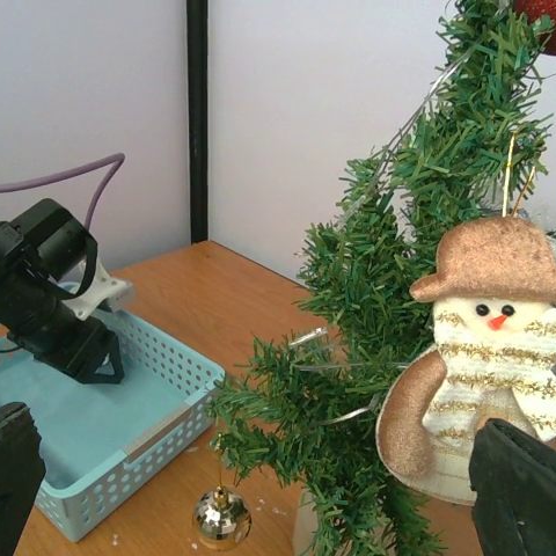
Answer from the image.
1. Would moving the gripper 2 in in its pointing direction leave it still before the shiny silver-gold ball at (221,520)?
yes
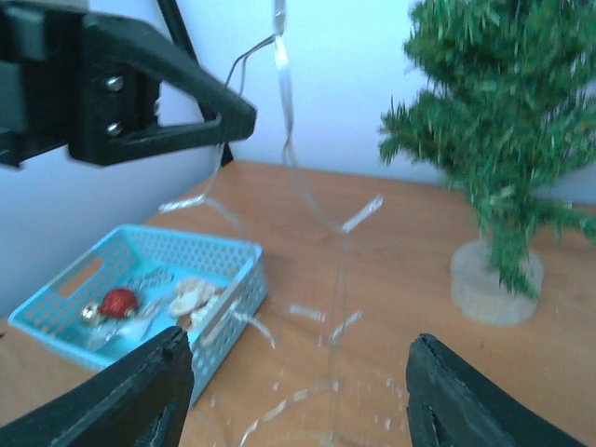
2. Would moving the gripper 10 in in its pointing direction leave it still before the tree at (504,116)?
no
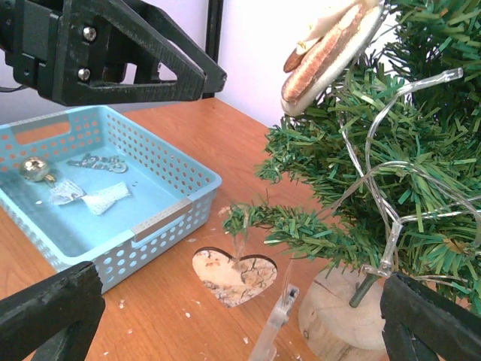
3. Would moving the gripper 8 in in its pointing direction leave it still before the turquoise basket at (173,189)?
yes
